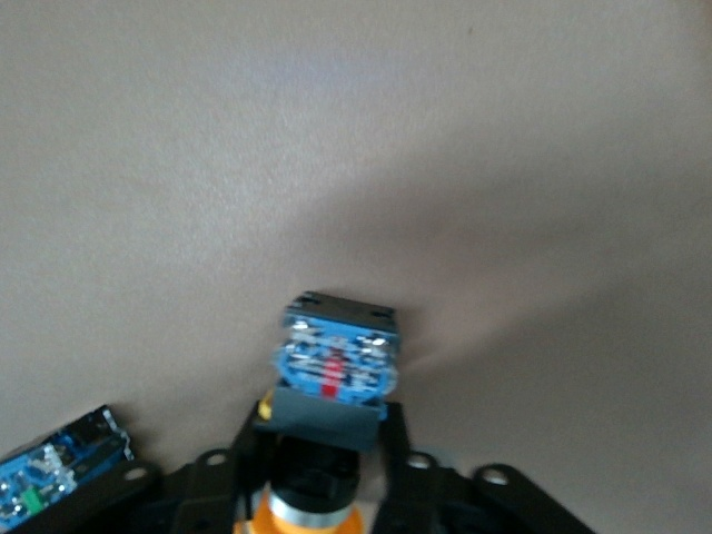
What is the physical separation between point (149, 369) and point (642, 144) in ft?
0.607

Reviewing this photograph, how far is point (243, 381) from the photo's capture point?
0.157 metres

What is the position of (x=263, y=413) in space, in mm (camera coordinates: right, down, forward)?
(-29, 43, 129)

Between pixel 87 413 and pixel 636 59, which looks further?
pixel 87 413

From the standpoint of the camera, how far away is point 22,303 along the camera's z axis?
0.160m

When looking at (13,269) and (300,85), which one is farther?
(13,269)

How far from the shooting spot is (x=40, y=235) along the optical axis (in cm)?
15.5

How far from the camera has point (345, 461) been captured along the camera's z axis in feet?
0.412

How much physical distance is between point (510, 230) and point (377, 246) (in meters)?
0.044

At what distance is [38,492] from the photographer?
0.498ft

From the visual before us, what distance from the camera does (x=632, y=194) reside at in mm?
135

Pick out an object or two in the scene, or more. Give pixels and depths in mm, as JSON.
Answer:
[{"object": "yellow button", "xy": [266, 407], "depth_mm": 132}]

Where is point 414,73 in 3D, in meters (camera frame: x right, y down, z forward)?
(0.017, -0.061, 0.135)

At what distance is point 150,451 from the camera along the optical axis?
0.165 meters

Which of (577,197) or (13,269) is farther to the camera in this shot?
(13,269)

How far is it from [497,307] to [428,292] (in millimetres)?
24

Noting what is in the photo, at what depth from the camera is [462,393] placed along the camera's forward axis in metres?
0.151

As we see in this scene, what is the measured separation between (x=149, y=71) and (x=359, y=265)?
9.5 centimetres
